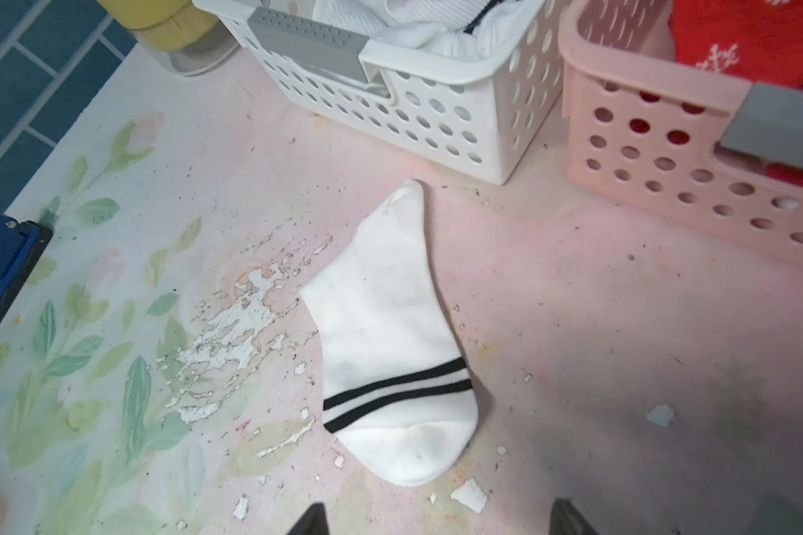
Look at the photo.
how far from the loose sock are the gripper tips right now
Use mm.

118 millimeters.

